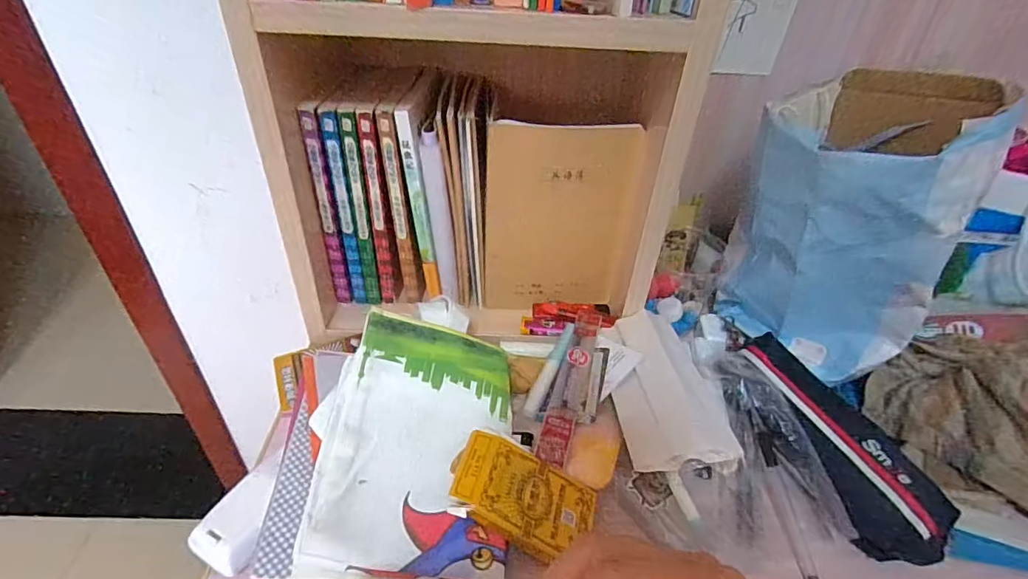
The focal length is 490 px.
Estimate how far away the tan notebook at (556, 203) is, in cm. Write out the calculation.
Edge pixels: (568, 126), (568, 302)
True span ≈ 17.4 cm
Span in pixels = 302 - 126 = 176 px
Depth = focal length × true span / span in pixels = 490 × 17.4 / 176 = 48.4 cm
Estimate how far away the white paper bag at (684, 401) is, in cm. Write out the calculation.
Edge pixels: (641, 310), (690, 460)
True span ≈ 13.5 cm
Span in pixels = √((690 - 641)² + (460 - 310)²) = 158 px
Depth = focal length × true span / span in pixels = 490 × 13.5 / 158 = 41.9 cm
